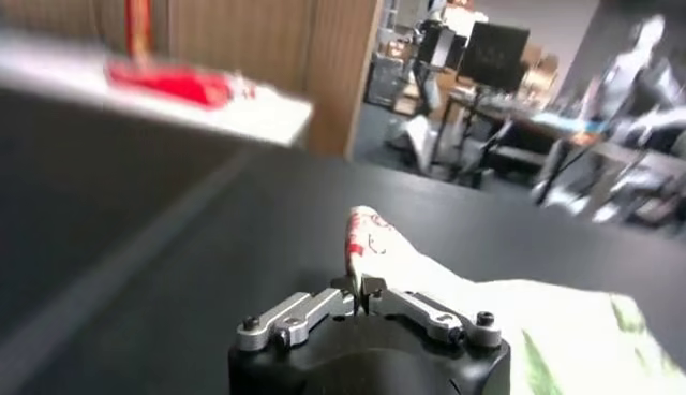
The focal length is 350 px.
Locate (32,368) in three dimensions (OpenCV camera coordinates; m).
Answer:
(-0.162, 0.088, 0.183)

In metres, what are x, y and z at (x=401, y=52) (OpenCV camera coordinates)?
(1.016, -2.570, 6.165)

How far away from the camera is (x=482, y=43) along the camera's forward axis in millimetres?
2071

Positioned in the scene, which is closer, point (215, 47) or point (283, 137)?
point (283, 137)

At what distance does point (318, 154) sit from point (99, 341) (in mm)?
441

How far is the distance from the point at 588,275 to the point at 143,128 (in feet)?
2.13

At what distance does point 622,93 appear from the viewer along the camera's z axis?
2.40 m

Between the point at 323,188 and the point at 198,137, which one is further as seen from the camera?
the point at 198,137

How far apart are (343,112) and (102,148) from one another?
0.71 metres

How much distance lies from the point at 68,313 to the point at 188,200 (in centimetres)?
17.4

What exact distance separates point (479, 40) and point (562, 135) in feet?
2.53

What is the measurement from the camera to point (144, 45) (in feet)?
3.56

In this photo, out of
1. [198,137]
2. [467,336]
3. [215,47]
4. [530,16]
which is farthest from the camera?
[530,16]

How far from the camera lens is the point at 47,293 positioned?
228 millimetres

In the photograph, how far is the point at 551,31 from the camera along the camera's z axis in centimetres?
672.2

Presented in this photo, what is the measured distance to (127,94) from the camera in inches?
26.89

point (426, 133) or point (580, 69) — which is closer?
point (426, 133)

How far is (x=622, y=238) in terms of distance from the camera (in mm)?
559

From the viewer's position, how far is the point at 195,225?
0.34 metres

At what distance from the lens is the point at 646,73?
2.25m

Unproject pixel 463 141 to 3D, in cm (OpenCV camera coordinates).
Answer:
(78.1, -37.5, 228.9)

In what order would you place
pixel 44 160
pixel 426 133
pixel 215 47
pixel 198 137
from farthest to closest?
1. pixel 426 133
2. pixel 215 47
3. pixel 198 137
4. pixel 44 160

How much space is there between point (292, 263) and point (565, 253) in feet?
1.22
